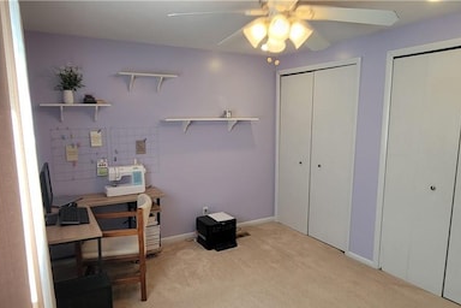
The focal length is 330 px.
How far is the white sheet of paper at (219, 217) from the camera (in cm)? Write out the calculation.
Edges: (209, 217), (233, 216)
True size ≈ 29.3 cm
Size in pixels = √((233 - 209)² + (217 - 216)²) = 24 px
Depth = focal length · true size / size in pixels = 330 · 29.3 / 24 = 402.9 cm
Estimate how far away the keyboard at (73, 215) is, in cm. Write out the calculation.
Edges: (58, 217), (89, 215)
True size ≈ 24.4 cm
Size in pixels = √((89 - 58)² + (217 - 215)²) = 31 px
Depth = focal length · true size / size in pixels = 330 · 24.4 / 31 = 259.7 cm
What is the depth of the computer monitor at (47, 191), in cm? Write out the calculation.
Edges: (43, 163), (50, 213)
True size ≈ 38.2 cm
Size in pixels = √((50 - 43)² + (213 - 163)²) = 50 px
Depth = focal length · true size / size in pixels = 330 · 38.2 / 50 = 252.1 cm
